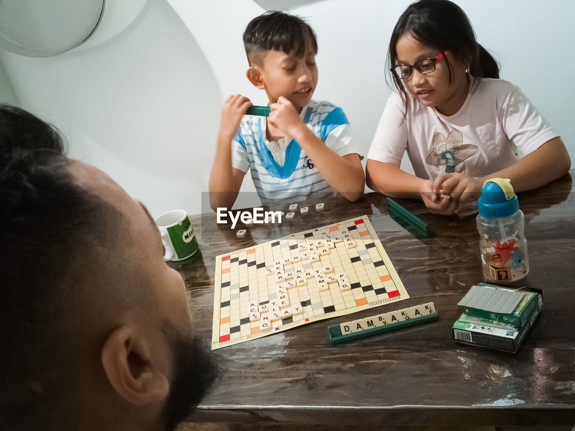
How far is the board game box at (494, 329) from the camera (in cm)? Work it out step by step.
Edge pixels: (453, 335), (542, 304)
Real size ≈ 13.1 cm
Apparent size = √((542 - 453)² + (335 - 304)²) = 94 px
Focal length ≈ 450 px
Depth = focal length × real size / apparent size = 450 × 13.1 / 94 = 62.7 cm
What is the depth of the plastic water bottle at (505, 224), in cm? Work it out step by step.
Edge pixels: (495, 178), (507, 283)
Real size ≈ 17.6 cm
Apparent size = √((507 - 495)² + (283 - 178)²) = 106 px
Depth = focal length × real size / apparent size = 450 × 17.6 / 106 = 74.7 cm
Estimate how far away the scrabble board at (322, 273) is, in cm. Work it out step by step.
Edge pixels: (211, 337), (404, 287)
Real size ≈ 40.2 cm
Apparent size = √((404 - 211)² + (337 - 287)²) = 199 px
Depth = focal length × real size / apparent size = 450 × 40.2 / 199 = 90.9 cm
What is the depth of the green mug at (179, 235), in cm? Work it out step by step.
Edge pixels: (170, 211), (183, 259)
Real size ≈ 12.3 cm
Apparent size = √((183 - 170)² + (259 - 211)²) = 50 px
Depth = focal length × real size / apparent size = 450 × 12.3 / 50 = 110.7 cm
